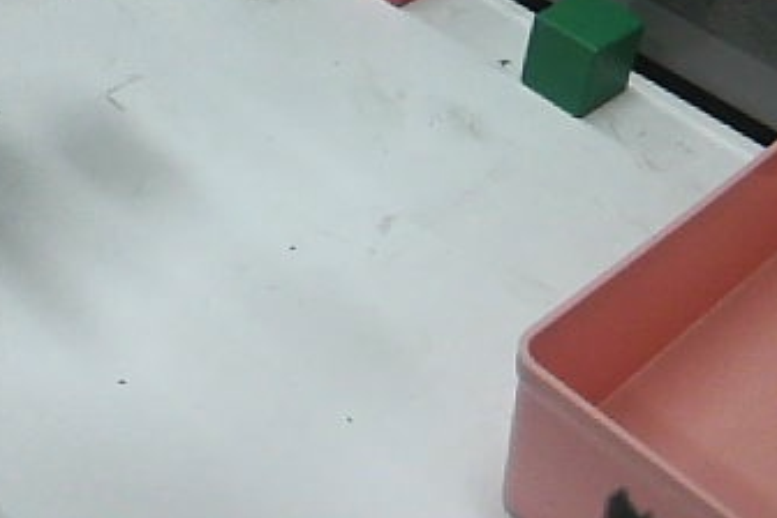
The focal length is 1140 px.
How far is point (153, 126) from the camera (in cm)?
65.3
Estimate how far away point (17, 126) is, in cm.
64.1
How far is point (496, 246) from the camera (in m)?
0.610
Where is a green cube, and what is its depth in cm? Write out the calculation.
Position in the image: (581, 35)
Opposite edges: (532, 30), (627, 73)
Apparent size = sqrt((627 - 532)^2 + (73 - 30)^2) = 104 px
True size: about 6.3 cm
Distance from the camera = focal length * true size / apparent size = 1140 * 6.3 / 104 = 69.1 cm
